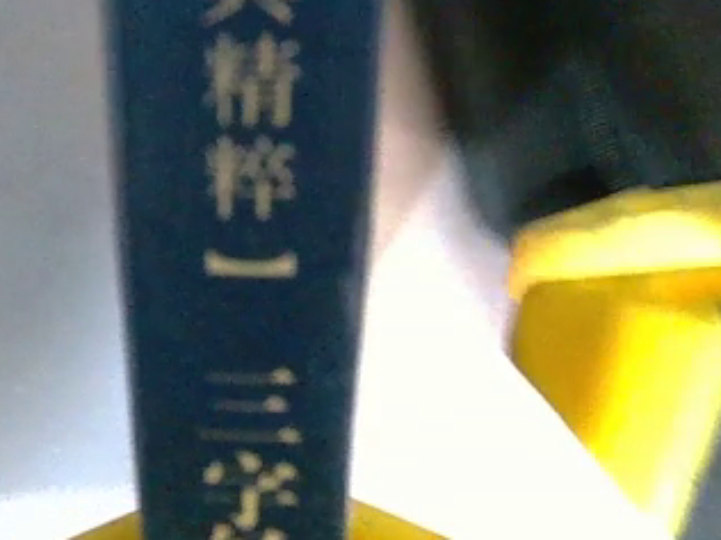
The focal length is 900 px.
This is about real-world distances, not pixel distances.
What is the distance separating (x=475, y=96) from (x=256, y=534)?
191 mm

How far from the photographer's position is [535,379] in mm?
156

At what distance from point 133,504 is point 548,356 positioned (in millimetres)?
99

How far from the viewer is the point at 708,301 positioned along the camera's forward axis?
138 millimetres

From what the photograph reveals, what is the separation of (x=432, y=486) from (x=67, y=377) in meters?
0.145

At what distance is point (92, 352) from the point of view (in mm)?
179

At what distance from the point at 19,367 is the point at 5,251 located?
0.077 feet

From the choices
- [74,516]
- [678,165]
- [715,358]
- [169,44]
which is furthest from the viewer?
[678,165]

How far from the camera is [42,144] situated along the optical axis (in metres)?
0.160

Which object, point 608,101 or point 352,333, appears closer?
point 352,333

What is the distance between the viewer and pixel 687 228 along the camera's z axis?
184 millimetres

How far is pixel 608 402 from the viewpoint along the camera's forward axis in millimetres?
141

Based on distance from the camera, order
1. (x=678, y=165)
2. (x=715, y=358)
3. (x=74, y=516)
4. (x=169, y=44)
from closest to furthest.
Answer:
(x=169, y=44)
(x=715, y=358)
(x=74, y=516)
(x=678, y=165)

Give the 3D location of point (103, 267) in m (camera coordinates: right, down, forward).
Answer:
(-0.052, 0.000, 0.176)

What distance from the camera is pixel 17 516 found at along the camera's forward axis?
0.175 meters

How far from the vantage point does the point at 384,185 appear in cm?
23.7

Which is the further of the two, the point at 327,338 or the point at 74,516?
the point at 74,516

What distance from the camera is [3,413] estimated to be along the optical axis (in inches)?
6.56

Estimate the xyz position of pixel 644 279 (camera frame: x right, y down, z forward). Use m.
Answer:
(0.044, 0.001, 0.149)

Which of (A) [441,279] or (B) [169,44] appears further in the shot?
(A) [441,279]

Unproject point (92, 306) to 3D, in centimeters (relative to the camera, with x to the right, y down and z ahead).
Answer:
(-5.4, 0.7, 17.6)
